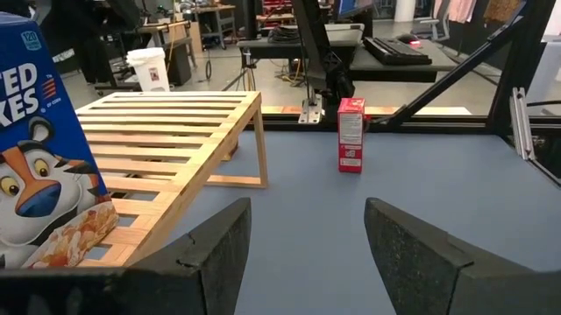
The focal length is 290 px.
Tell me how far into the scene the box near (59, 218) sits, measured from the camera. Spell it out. Fourteen centimetres.
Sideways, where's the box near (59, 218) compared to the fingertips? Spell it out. Left: twelve centimetres.
